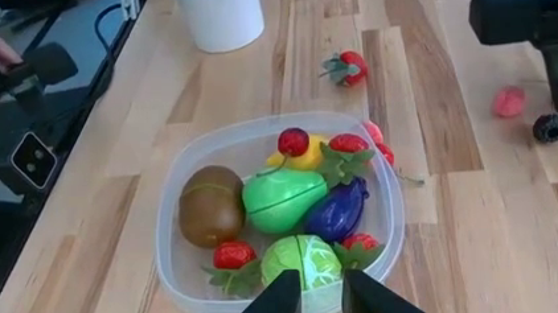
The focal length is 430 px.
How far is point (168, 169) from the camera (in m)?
0.413
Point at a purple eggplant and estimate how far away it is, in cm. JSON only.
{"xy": [332, 219], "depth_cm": 28.2}
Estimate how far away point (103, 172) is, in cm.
42.8
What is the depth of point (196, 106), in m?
0.468
